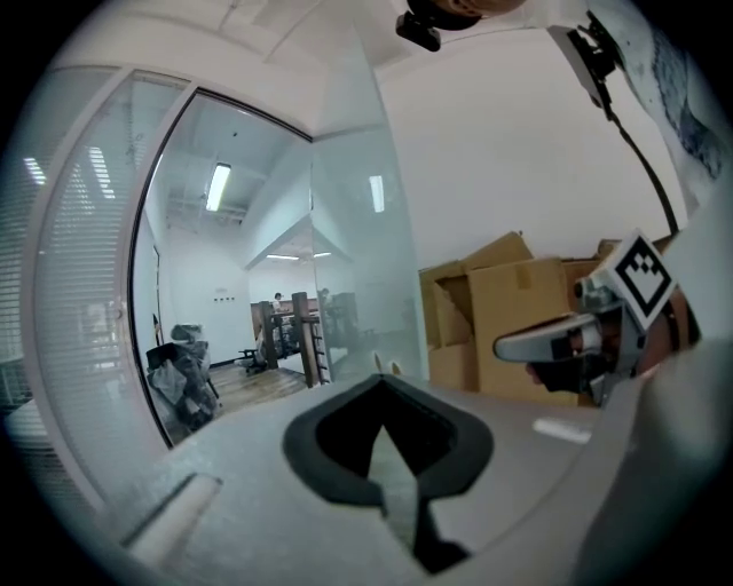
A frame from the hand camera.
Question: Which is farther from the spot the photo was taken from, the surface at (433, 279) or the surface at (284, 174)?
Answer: surface at (284, 174)

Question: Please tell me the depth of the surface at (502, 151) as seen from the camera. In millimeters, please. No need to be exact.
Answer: 563

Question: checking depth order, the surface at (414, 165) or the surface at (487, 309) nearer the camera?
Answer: surface at (487, 309)

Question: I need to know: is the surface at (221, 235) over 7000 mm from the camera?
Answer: no

